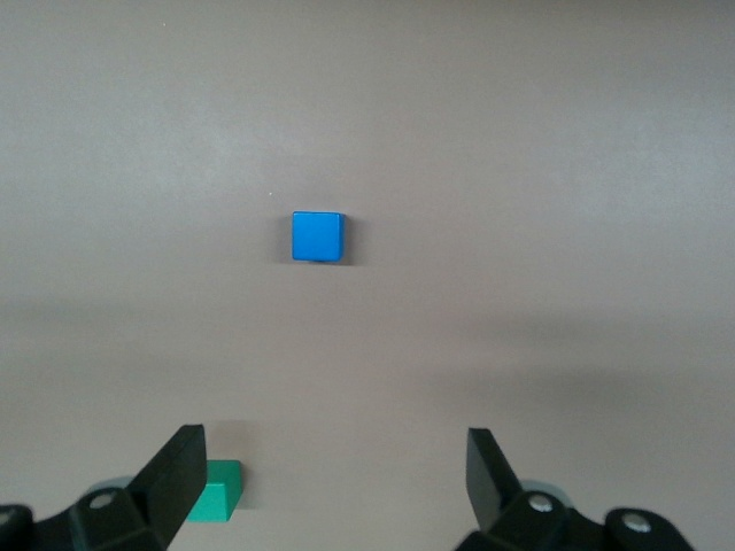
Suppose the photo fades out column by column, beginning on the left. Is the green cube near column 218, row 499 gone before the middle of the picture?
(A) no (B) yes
B

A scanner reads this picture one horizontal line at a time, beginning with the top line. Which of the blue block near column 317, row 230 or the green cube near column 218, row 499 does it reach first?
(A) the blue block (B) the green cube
A

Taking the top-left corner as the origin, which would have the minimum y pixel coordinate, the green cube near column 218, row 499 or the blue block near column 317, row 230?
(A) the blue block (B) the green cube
A

